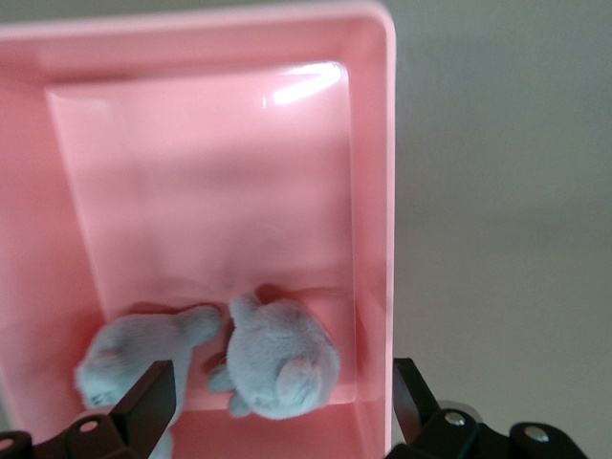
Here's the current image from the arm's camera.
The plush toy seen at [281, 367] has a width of 0.089 m.
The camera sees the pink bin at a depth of 0.281 m.
